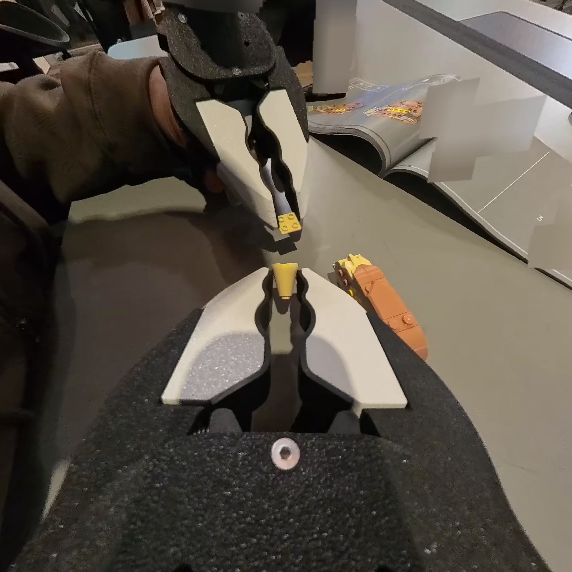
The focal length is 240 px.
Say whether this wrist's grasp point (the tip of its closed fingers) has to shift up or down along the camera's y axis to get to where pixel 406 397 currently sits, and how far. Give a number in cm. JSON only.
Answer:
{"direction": "down", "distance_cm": 3.9}

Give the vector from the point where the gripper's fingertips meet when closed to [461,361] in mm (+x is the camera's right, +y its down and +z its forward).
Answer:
(114, 57, 12)

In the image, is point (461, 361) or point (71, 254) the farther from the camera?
point (71, 254)

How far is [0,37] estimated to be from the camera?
26.6 centimetres

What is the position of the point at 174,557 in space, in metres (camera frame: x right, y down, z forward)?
(-0.017, 0.043, 0.038)

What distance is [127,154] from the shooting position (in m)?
0.23

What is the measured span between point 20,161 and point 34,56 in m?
0.21

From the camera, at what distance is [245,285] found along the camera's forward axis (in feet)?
0.36

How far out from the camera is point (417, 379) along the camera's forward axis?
0.07 metres

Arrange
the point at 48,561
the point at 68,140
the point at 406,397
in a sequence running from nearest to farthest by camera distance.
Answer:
the point at 48,561 < the point at 406,397 < the point at 68,140

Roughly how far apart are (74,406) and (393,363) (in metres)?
0.21

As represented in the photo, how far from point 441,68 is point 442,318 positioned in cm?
38.4

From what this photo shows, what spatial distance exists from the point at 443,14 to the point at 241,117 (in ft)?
1.79

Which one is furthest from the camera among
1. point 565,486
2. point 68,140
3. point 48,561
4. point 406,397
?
point 68,140

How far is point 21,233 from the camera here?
19.2cm

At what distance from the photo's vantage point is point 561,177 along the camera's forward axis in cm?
21.4

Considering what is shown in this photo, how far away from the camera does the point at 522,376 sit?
149 millimetres

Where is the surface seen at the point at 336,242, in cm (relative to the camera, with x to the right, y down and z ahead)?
(4.5, -3.9, 21.1)

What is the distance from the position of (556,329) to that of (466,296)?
5.5 cm

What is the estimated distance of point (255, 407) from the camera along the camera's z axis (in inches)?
2.98

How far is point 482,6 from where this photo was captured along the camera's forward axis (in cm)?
42.6

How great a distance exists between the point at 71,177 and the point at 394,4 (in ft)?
2.15

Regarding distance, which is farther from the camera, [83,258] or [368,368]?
[83,258]

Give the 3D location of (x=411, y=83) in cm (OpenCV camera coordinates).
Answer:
(14.2, -22.9, 27.1)

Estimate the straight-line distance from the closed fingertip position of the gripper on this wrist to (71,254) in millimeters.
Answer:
224

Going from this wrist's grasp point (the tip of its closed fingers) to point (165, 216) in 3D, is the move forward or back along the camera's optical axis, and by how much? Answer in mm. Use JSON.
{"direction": "forward", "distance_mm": 100}

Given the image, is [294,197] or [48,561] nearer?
[48,561]
